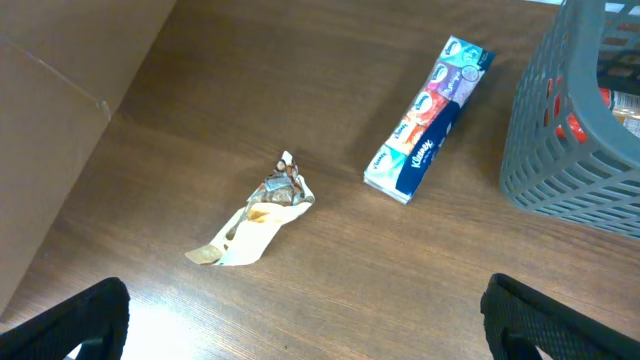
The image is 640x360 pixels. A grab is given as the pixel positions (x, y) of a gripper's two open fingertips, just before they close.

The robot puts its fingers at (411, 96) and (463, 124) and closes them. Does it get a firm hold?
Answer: Yes

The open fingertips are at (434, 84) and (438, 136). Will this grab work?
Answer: No

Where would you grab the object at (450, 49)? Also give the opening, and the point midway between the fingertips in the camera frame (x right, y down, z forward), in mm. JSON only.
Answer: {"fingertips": [[404, 107], [457, 132]], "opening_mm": 89, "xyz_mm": [166, -93, 492]}

